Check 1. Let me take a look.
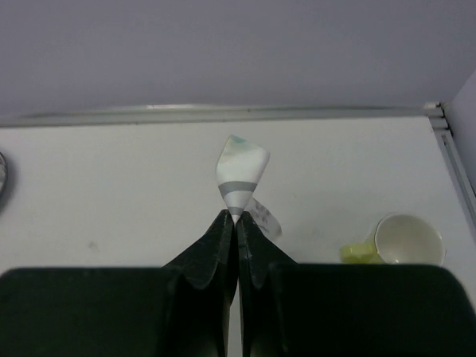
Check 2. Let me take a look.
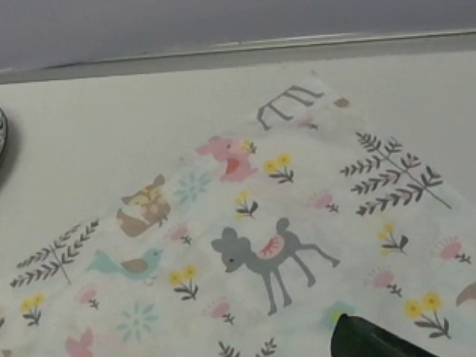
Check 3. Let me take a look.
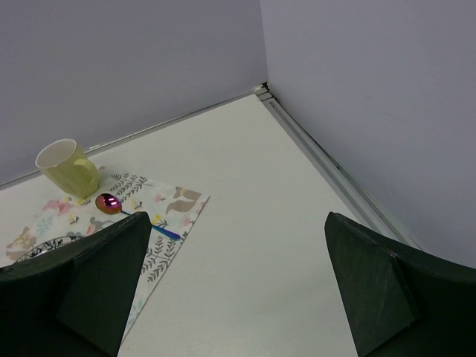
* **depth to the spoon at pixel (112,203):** 23.0 inches.
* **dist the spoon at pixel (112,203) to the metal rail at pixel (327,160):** 17.3 inches.
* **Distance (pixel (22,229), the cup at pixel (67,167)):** 7.1 inches.
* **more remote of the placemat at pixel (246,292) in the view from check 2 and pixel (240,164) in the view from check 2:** Pixel (240,164) in the view from check 2.
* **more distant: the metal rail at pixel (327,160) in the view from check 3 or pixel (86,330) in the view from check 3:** The metal rail at pixel (327,160) in the view from check 3.
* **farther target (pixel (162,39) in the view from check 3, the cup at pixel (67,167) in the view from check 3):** Pixel (162,39) in the view from check 3.
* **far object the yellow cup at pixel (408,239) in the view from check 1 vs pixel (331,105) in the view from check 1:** Pixel (331,105) in the view from check 1.
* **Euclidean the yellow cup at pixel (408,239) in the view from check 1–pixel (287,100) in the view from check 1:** 13.8 inches.
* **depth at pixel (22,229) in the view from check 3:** 23.5 inches.
